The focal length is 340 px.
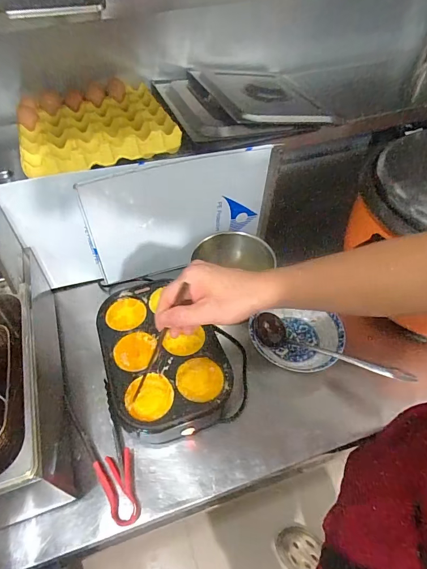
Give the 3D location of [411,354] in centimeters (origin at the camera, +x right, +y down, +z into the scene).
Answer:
(39.7, 14.1, 73.2)

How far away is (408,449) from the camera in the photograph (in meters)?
0.460

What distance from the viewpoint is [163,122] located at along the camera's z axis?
693 mm

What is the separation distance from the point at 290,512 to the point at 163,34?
4.912 feet

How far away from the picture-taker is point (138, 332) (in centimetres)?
63.9

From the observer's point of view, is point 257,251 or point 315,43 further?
point 315,43

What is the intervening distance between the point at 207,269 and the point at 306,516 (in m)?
1.203

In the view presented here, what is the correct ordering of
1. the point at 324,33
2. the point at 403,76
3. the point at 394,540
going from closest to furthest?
the point at 394,540, the point at 324,33, the point at 403,76

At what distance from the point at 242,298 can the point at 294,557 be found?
110.5 cm

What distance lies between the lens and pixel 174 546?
1.154 meters

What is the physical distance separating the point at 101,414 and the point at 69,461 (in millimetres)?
88

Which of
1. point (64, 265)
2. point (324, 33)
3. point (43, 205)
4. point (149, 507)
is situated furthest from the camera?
point (324, 33)

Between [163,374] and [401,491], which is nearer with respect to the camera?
[401,491]

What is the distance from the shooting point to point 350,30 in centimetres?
93.5

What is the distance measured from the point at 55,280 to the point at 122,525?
51.6 cm

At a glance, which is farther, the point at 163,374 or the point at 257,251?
the point at 257,251

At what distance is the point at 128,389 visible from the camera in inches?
22.29

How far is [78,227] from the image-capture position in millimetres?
679

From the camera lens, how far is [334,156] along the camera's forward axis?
722mm

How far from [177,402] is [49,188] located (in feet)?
1.419

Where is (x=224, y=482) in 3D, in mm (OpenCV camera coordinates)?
(16, 314, 548)

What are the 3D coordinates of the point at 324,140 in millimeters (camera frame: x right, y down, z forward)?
(227, -298, 729)

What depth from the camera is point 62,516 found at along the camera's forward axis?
516 millimetres
